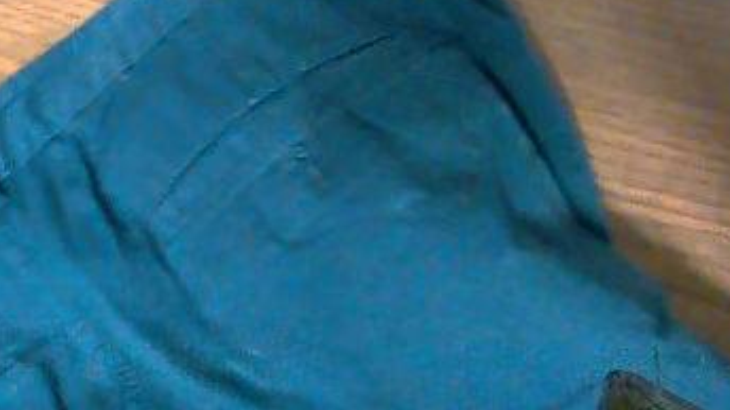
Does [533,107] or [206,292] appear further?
[533,107]

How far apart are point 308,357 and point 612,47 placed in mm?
179

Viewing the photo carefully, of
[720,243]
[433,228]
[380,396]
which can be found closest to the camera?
[433,228]

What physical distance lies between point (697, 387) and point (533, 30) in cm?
14.8

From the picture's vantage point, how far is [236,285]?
25.8 centimetres

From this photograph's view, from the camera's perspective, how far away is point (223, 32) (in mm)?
265

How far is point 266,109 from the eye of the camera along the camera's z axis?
0.252 m

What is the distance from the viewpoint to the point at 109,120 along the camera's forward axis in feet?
0.877

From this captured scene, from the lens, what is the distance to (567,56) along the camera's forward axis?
30.3cm

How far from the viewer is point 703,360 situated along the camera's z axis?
0.247 m

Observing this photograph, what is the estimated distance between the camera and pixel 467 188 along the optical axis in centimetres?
24.9

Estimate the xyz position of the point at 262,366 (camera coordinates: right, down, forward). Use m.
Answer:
(-0.040, 0.062, 0.265)

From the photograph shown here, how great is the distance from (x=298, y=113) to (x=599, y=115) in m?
0.131

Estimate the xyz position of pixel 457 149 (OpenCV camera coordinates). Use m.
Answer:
(0.032, -0.020, 0.256)

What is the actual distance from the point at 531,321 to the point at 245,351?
0.104m

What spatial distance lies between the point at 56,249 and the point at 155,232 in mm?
44

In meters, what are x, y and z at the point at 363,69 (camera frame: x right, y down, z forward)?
(-0.001, -0.051, 0.259)

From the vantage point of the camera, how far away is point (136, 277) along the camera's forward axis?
264mm

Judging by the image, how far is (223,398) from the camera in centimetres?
26.7

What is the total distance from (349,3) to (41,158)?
5.55 inches

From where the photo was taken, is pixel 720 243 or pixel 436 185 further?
pixel 720 243

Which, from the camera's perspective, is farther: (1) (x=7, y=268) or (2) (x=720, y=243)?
(2) (x=720, y=243)

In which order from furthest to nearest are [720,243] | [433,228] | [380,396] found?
[720,243]
[380,396]
[433,228]
